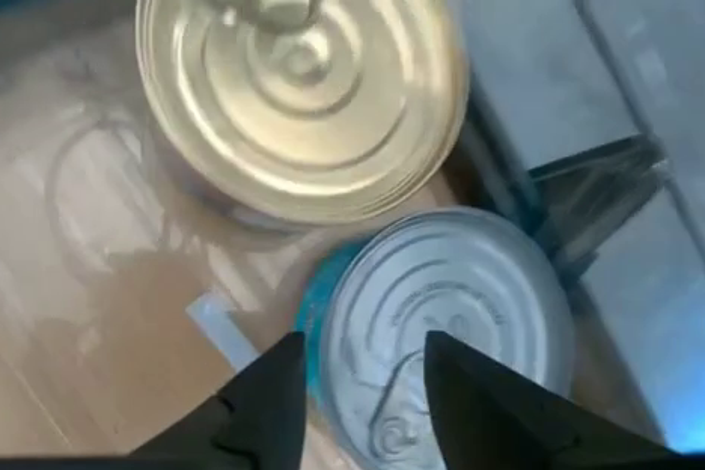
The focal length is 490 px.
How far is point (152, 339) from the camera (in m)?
0.150
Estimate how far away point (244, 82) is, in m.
0.119
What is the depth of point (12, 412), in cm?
13.7
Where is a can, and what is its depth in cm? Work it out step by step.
Location: (452, 273)
Edges: (333, 432), (533, 243)
Apparent size = sqrt((533 - 333)**2 + (432 - 243)**2) = 275 px
Physical size ~ 8.6 cm
Distance = focal length * physical size / apparent size = 490 * 8.6 / 275 = 15.3 cm
